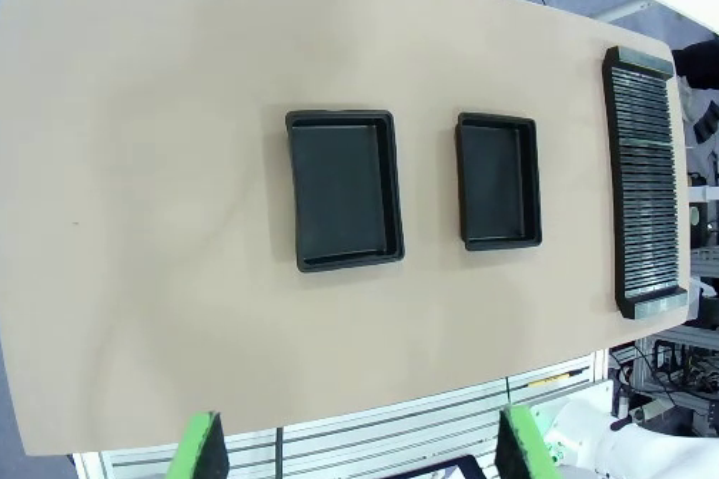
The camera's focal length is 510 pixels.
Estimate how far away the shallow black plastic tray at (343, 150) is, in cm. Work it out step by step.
True size ~ 18.9 cm
Opposite edges: (340, 111), (351, 266)
Size in the image = sqrt((351 - 340)**2 + (266 - 111)**2) = 155 px
Depth = focal length * true size / size in the image = 510 * 18.9 / 155 = 62.2 cm
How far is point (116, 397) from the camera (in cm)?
54.7
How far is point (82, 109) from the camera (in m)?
0.510
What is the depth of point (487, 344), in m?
0.737
